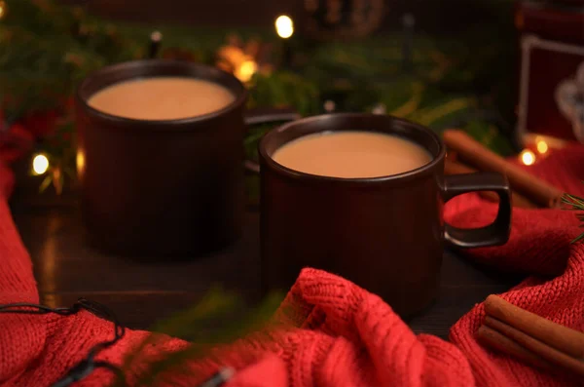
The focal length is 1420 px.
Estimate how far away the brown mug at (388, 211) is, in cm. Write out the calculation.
Opposite edges: (260, 212), (512, 212)
Physical size ≈ 11.6 cm
Size in pixels = 512 - 260 = 252 px
Distance from the camera = focal length · physical size / size in pixels = 1420 · 11.6 / 252 = 65.4 cm
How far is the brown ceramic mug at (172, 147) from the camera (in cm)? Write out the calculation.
Opposite edges: (78, 117), (293, 117)
Physical size ≈ 10.9 cm
Size in pixels = 293 - 78 = 215 px
Distance from the camera = focal length · physical size / size in pixels = 1420 · 10.9 / 215 = 72.0 cm
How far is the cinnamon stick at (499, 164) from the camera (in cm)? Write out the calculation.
Opposite edges: (442, 134), (559, 204)
Physical size ≈ 7.5 cm
Size in pixels = √((559 - 442)² + (204 - 134)²) = 136 px
Distance from the camera = focal length · physical size / size in pixels = 1420 · 7.5 / 136 = 78.3 cm
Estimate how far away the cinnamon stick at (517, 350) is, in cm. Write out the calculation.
Opposite edges: (479, 327), (551, 368)
Physical size ≈ 3.7 cm
Size in pixels = √((551 - 479)² + (368 - 327)²) = 83 px
Distance from the camera = focal length · physical size / size in pixels = 1420 · 3.7 / 83 = 63.3 cm
